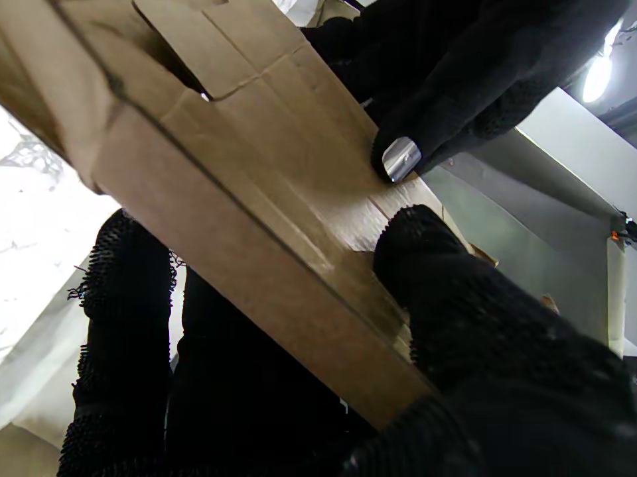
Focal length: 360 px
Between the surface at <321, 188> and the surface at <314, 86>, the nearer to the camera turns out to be the surface at <321, 188>.
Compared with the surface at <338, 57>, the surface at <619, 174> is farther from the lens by 1.848 m.
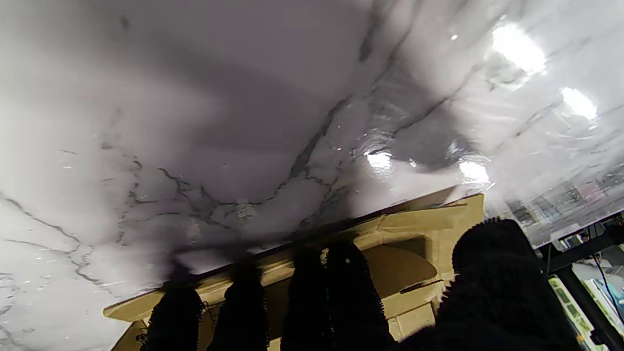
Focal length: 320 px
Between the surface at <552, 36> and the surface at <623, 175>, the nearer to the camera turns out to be the surface at <552, 36>.
